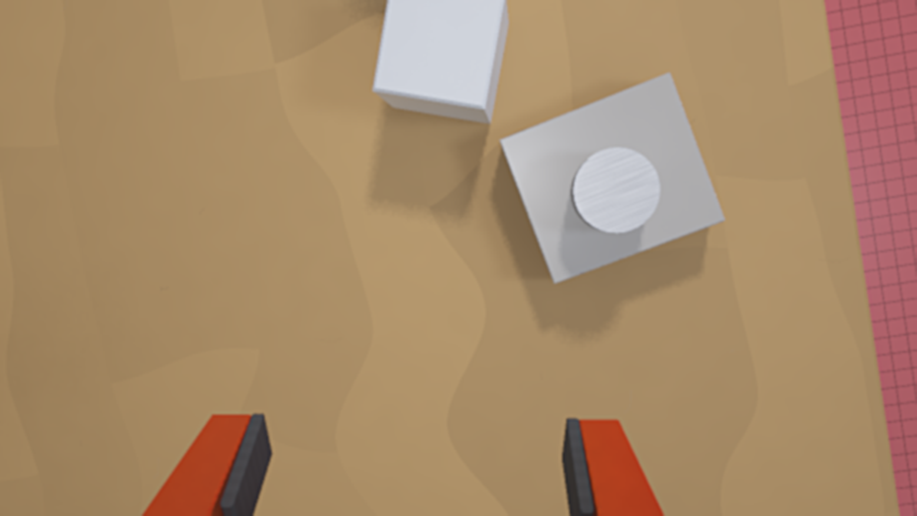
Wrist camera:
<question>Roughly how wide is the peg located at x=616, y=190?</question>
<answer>Approximately 3cm.</answer>
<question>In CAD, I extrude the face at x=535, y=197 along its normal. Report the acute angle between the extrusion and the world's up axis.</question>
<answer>Approximately 0°.</answer>
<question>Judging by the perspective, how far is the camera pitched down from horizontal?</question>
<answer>Approximately 83°.</answer>
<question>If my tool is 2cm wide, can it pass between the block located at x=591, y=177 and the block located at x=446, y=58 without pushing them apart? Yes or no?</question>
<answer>No.</answer>
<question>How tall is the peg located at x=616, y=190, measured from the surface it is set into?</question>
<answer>Approximately 2cm.</answer>
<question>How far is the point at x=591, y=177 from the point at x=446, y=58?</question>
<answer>Approximately 7cm.</answer>
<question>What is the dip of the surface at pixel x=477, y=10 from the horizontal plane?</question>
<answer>Approximately 0°.</answer>
